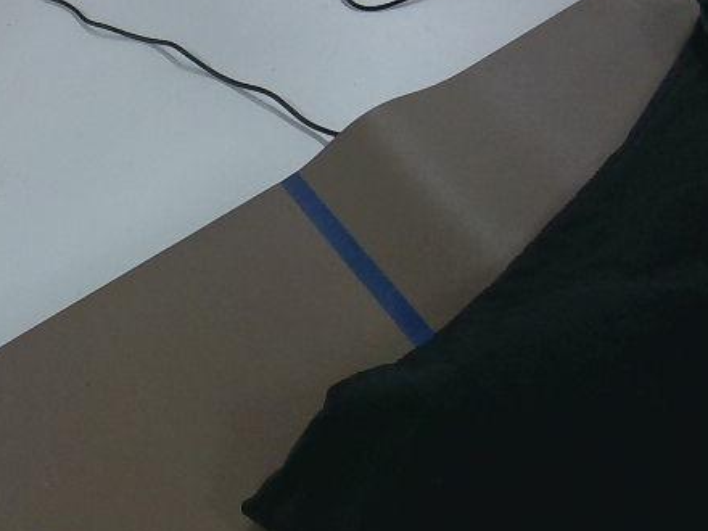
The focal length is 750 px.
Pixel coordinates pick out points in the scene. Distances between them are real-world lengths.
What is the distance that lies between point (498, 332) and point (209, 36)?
0.39m

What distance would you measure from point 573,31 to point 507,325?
0.19 meters

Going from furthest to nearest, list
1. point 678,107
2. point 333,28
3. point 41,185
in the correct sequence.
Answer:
point 333,28
point 41,185
point 678,107

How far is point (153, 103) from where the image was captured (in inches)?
21.48

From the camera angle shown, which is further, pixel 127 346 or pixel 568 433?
pixel 127 346

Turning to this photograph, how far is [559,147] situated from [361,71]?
8.66 inches

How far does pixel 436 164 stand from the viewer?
1.179 feet

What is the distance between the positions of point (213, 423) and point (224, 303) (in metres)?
0.06

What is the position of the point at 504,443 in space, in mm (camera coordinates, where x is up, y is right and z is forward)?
(-62, 52, 264)

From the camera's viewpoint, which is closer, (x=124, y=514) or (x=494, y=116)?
(x=124, y=514)

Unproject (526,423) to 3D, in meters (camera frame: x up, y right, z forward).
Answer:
(-0.055, 0.060, 0.266)

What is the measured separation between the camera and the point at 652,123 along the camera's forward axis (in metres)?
0.36

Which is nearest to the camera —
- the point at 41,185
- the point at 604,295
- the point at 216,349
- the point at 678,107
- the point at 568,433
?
the point at 568,433

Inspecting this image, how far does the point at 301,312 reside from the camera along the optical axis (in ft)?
1.07

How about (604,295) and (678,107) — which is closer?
(604,295)

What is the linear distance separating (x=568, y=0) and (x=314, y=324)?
365 mm

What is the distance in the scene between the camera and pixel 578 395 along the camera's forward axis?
0.884 ft

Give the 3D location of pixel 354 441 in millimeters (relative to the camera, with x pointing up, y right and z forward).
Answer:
(-64, 0, 271)

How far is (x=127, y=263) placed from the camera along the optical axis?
18.62 inches

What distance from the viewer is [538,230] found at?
33.8cm

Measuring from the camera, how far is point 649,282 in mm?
297

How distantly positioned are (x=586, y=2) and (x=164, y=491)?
321mm

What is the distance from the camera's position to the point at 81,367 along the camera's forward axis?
322 mm
